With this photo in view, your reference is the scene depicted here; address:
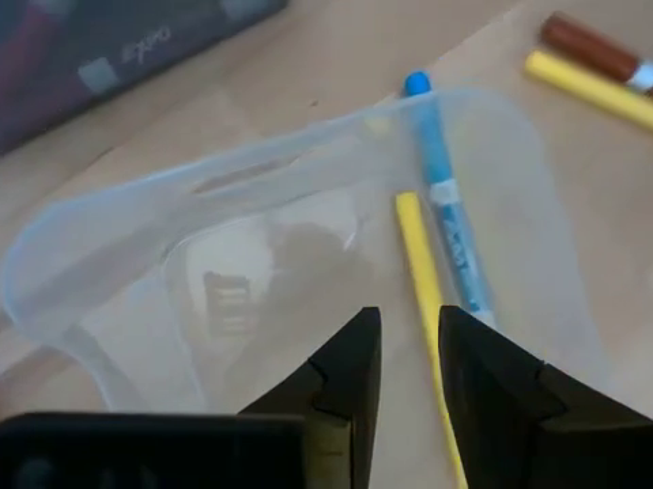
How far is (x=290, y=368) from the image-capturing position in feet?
0.639

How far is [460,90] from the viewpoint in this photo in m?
0.197

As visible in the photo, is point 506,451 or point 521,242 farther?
point 521,242

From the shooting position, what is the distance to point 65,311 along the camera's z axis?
0.188 meters

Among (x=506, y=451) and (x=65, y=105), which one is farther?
(x=65, y=105)

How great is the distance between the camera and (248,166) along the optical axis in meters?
0.192

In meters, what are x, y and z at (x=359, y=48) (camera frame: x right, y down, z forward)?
(0.015, -0.087, 0.194)

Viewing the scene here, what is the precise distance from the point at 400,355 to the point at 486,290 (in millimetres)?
50

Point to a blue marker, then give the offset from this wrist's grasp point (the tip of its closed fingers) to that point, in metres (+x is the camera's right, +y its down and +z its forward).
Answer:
(445, 216), offset (0.035, -0.032, 0.081)

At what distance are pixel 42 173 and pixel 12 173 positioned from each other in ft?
0.037

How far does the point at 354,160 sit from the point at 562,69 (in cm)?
10.3

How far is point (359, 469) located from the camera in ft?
0.234

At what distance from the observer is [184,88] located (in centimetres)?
19.0

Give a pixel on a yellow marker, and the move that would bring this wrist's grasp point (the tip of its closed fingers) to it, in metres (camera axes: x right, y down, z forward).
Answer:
(418,265), offset (0.023, -0.011, 0.082)

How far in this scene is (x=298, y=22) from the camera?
0.192 m

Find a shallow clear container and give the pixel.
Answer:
(120, 232)

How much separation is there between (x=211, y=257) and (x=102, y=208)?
0.159 ft

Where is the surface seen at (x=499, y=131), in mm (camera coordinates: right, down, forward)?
(80, -52, 198)

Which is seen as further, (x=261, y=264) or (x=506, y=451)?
(x=261, y=264)

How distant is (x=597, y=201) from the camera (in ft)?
0.662
